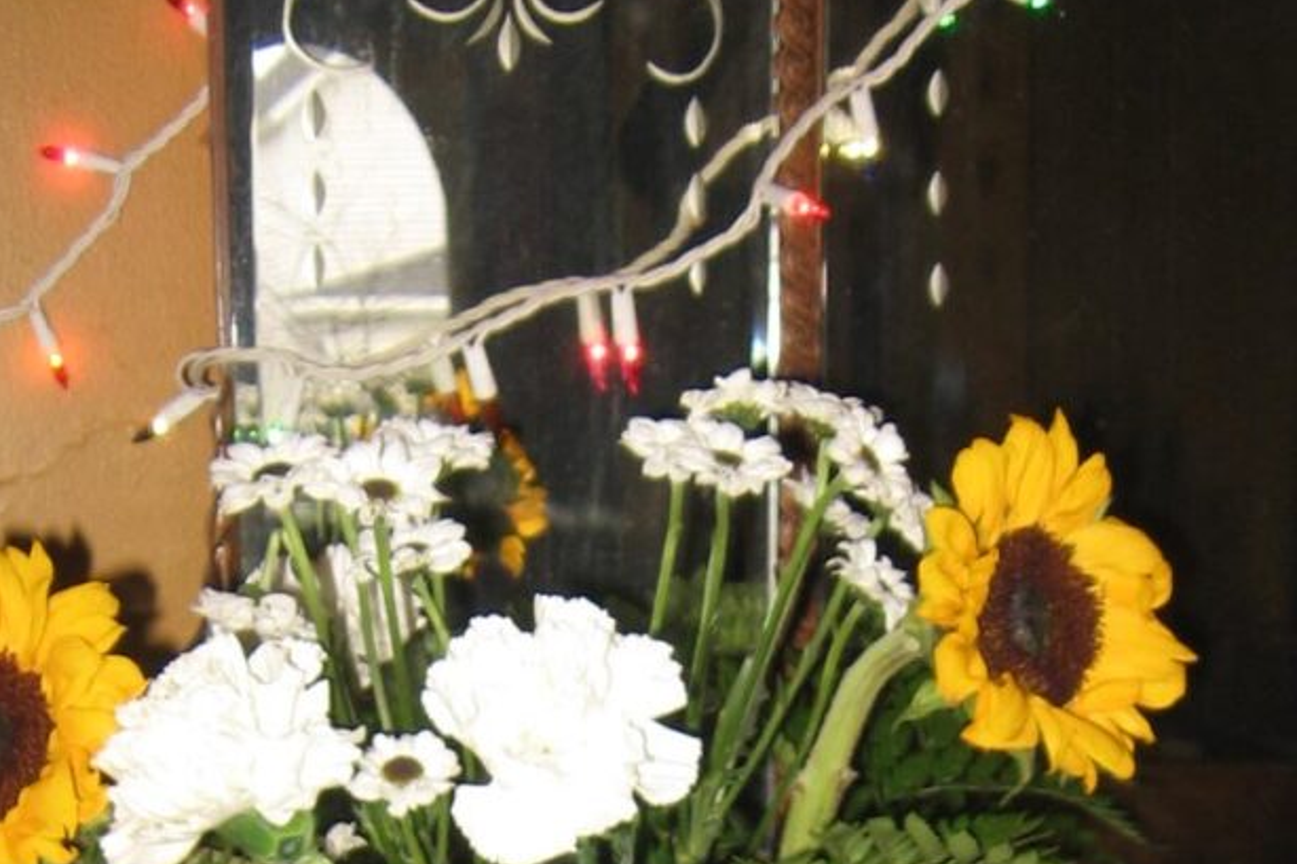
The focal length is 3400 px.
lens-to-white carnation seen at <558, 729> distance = 0.91 meters
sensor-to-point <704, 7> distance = 1.22 meters
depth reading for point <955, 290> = 1.29 meters
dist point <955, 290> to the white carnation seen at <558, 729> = 0.45 meters
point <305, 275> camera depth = 1.20 meters
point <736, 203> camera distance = 1.24 meters
